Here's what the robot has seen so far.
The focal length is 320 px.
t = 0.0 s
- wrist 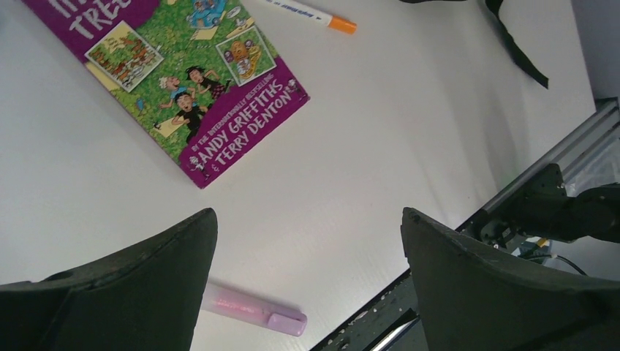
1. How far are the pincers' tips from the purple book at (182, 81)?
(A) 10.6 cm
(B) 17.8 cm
B
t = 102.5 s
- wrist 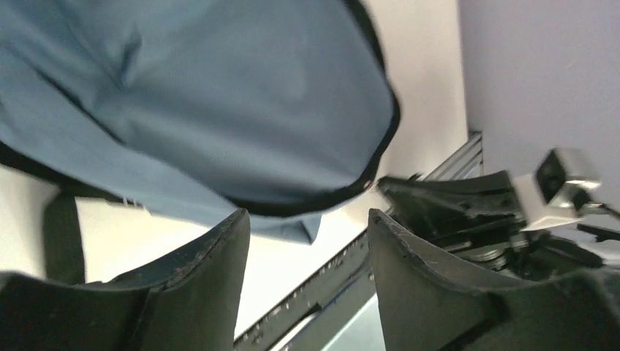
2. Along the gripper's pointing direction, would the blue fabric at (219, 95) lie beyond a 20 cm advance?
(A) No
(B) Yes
A
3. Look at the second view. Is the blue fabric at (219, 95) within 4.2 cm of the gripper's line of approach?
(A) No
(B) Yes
A
